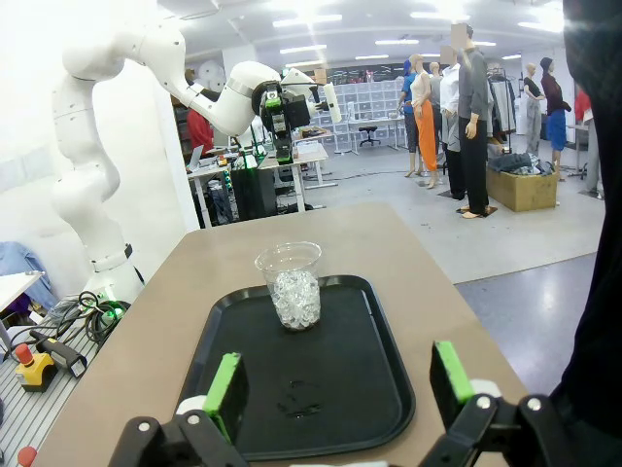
<question>How far into the scene is the spot at pixel (106, 422), counting from the camera?</question>
<answer>It's about 35 cm away.</answer>
<question>What is the direct line distance between the spot at pixel (229, 276) and the spot at pixel (55, 24)?</question>
<answer>Around 207 cm.</answer>
<question>At what distance from the camera does the spot at pixel (359, 77) appear?</question>
<answer>About 544 cm.</answer>
<question>Please estimate how far the spot at pixel (359, 77) lies from the spot at pixel (475, 208).</question>
<answer>Looks like 333 cm.</answer>
<question>Figure out whether the spot at pixel (55, 24) or the spot at pixel (393, 70) is nearer the camera.</question>
<answer>The spot at pixel (55, 24) is closer.</answer>
<question>Figure out the depth difference between the spot at pixel (544, 20) and the closer spot at pixel (475, 208)</question>
<answer>It's 79 cm farther away.</answer>
<question>What distance separates the spot at pixel (229, 276) from the camera?</question>
<answer>Depth: 68 cm.</answer>
<question>how far is the spot at pixel (544, 20) from the spot at pixel (393, 70) in real life</question>
<answer>I get 303 cm.</answer>
